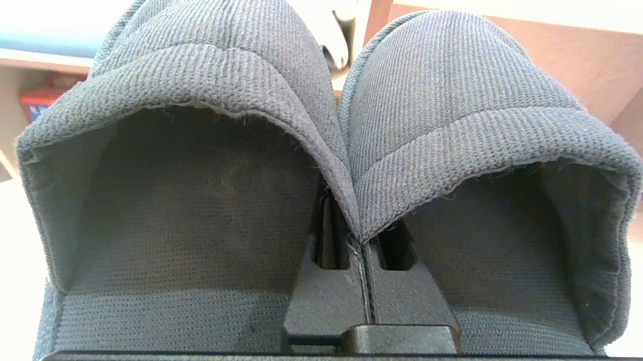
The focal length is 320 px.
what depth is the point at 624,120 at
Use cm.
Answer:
128.4 centimeters.
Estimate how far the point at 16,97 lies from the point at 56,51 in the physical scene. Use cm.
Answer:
26.7 centimeters.
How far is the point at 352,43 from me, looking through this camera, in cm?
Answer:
68.5 centimeters.
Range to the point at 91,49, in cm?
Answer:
61.7 centimeters.
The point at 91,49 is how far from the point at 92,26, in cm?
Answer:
4.3 centimeters.
